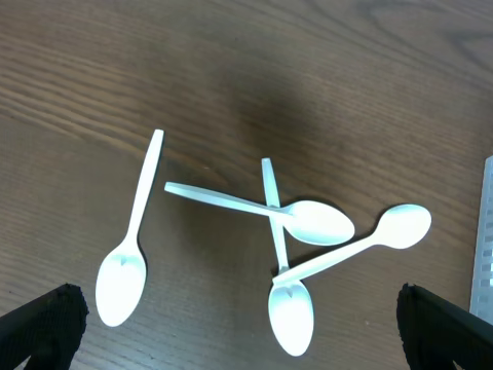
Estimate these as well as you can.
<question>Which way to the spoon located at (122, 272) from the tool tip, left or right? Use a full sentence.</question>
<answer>The spoon located at (122, 272) is positioned to the gripper's left.</answer>
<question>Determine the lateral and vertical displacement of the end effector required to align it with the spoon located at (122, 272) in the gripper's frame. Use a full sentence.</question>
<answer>In the gripper frame, pointing the fingers straight at the spoon located at (122, 272) calls for a shift of 9.1 cm left and 10.7 cm down.</answer>
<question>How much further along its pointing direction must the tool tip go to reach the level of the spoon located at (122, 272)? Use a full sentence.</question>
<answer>Along where the gripper points, the separation between its tips and the spoon located at (122, 272) is 13.7 cm.</answer>
